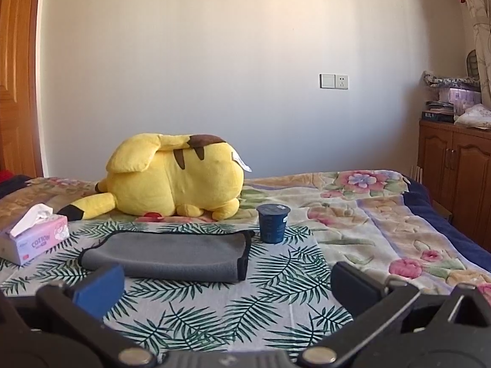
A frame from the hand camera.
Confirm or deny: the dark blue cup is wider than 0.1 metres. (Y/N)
N
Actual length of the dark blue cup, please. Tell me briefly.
Probably 0.081 metres.
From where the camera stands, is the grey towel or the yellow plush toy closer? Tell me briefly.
The grey towel, I think.
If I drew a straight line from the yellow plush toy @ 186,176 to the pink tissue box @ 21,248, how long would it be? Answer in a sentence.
The distance is about 0.462 metres.
